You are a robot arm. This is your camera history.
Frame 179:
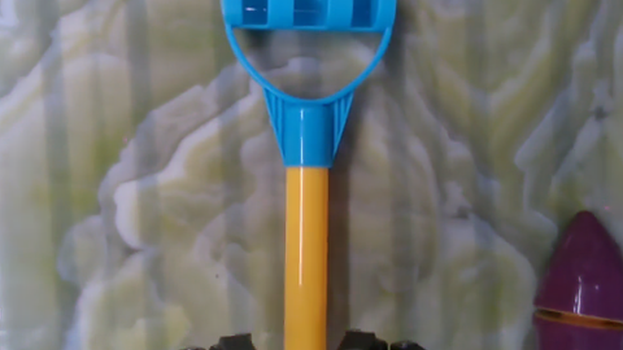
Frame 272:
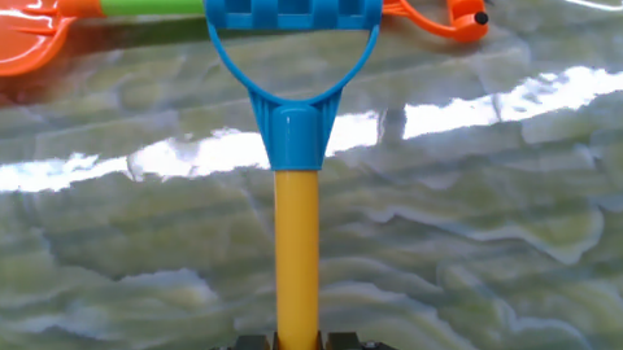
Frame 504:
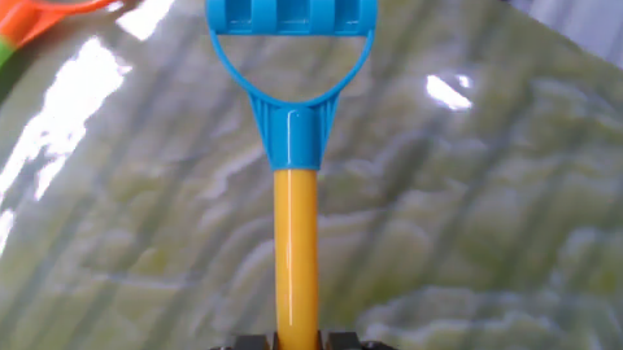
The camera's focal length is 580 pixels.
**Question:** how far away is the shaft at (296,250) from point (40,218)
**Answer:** Somewhere around 25.5 centimetres.

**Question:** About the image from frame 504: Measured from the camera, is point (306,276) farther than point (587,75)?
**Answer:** Nope

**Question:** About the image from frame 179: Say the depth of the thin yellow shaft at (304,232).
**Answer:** Somewhere near 26.0 centimetres.

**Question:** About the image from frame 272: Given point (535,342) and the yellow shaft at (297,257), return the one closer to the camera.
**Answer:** The yellow shaft at (297,257) is nearer the lens.

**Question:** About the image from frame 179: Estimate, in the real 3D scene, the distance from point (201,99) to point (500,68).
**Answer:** About 14.3 centimetres.

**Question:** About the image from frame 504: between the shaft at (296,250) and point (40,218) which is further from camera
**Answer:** Farther: point (40,218)

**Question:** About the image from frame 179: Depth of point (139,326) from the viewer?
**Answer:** 27.7 centimetres or so.

